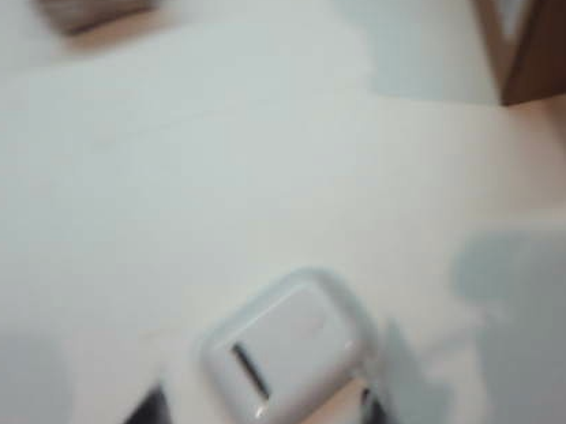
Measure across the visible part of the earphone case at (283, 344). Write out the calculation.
Actual size ≈ 4.5 cm
Edge pixels: (253, 302), (325, 403)
Size in pixels = √((325 - 253)² + (403 - 302)²) = 124 px
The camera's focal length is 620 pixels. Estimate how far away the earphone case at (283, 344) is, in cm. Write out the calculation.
Depth = focal length · actual size / size in pixels = 620 · 4.5 / 124 = 22.5 cm
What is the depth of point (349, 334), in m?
0.23
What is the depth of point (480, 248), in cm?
24.7
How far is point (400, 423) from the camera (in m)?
0.23
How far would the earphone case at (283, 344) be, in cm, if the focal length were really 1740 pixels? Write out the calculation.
Depth = focal length · actual size / size in pixels = 1740 · 4.5 / 124 = 63.1 cm
